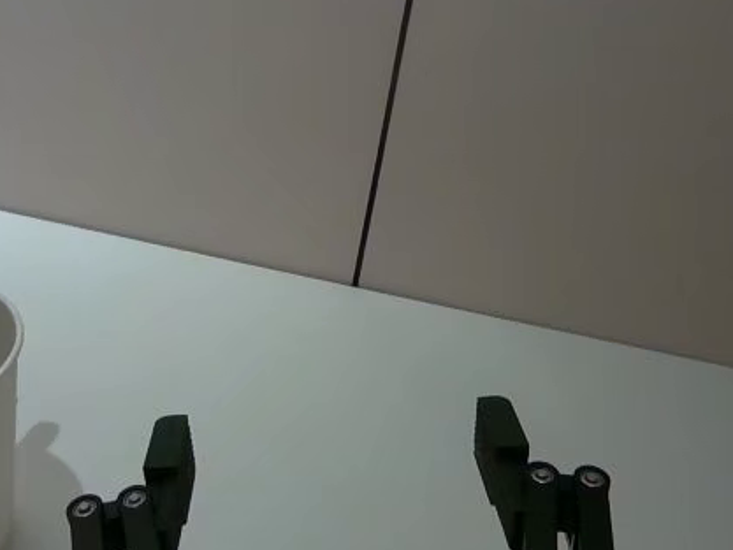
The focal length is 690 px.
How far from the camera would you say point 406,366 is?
0.52 m

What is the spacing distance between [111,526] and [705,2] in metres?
0.47

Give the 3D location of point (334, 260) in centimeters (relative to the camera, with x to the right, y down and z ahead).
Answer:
(-2.8, -1.3, 59.4)

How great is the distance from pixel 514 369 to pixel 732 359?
211mm

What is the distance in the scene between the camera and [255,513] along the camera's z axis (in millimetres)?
396

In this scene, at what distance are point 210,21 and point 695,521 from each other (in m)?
0.47

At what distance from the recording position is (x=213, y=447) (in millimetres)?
426

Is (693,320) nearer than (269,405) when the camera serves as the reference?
No

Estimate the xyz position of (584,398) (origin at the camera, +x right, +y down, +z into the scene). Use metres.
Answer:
(0.160, 0.090, 0.527)

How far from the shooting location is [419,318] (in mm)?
563

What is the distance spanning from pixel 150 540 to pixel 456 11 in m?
0.41

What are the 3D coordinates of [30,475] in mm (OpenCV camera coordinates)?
(-189, 113, 384)

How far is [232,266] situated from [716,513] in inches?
15.21

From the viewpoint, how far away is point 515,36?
474 mm

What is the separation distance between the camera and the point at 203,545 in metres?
0.37

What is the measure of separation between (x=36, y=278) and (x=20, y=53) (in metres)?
0.18

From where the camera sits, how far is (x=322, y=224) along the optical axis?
574 mm

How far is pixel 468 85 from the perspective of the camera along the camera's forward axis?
49.6 cm

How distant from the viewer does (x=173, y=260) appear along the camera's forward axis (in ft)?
1.84
